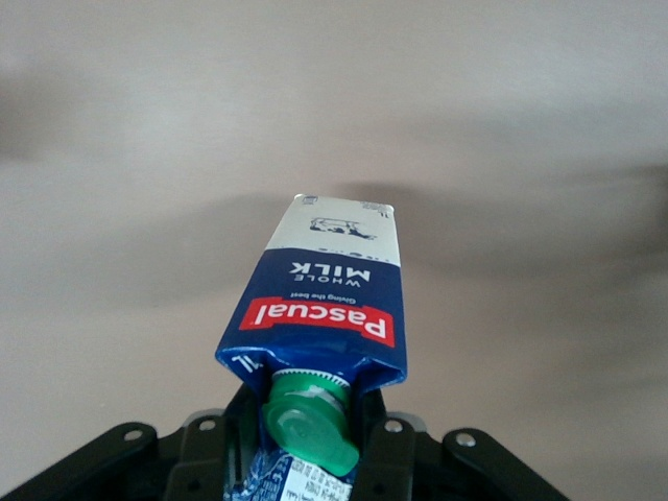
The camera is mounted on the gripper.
Prompt: Given pixel (x=366, y=96) and pixel (x=243, y=299), return the one closer to the camera.
Response: Pixel (x=243, y=299)

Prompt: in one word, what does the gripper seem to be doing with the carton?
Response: holding

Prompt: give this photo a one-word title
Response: milk

Prompt: Camera-to-pixel (x=139, y=311) range?
Response: Roughly 44.4cm

Prompt: Less than 60cm from the camera: is that where pixel (x=495, y=160) is? (Y/N)
Response: Y

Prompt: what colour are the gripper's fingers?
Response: black

Prompt: From the camera's viewpoint, is the cap at (x=310, y=420) closer in than pixel (x=197, y=157)? (Y/N)
Response: Y

